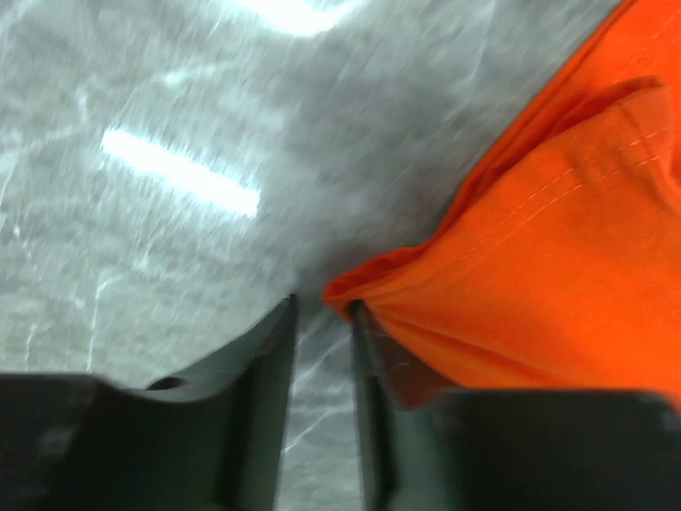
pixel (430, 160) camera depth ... 0.132 m
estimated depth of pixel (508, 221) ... 0.136 m
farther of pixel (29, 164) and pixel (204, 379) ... Pixel (29, 164)
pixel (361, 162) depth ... 0.132 m
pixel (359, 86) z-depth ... 0.123 m
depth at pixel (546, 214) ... 0.135 m
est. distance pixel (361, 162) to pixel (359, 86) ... 0.022 m
